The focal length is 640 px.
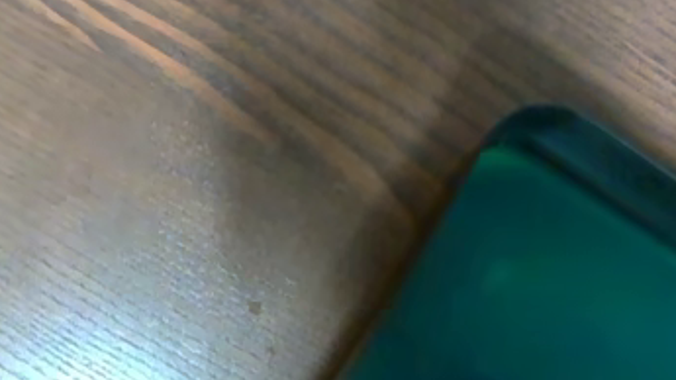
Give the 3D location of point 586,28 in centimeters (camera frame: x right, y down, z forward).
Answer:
(10.0, -6.5, 27.1)

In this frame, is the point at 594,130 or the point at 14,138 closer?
the point at 14,138

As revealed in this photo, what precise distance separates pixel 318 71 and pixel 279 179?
1.77 inches

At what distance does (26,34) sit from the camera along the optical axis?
233 millimetres

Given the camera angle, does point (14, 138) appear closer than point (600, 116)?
Yes

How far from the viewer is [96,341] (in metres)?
0.227

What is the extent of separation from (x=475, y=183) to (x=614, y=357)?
8.9cm

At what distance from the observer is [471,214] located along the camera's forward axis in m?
0.254

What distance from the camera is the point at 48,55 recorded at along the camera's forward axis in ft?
0.766

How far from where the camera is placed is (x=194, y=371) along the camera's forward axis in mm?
232

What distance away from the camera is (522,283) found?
0.836 feet

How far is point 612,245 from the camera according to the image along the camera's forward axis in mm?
262

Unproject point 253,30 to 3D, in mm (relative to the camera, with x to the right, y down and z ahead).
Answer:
(-33, -62, 248)

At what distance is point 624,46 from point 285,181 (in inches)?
5.90

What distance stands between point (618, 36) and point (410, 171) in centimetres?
10.4

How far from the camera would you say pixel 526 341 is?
0.253 m

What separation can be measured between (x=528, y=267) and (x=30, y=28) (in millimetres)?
212

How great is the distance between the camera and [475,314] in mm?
251

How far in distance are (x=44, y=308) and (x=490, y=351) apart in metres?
0.171

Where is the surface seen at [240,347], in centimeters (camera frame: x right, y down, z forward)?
(-3.7, 6.0, 23.6)
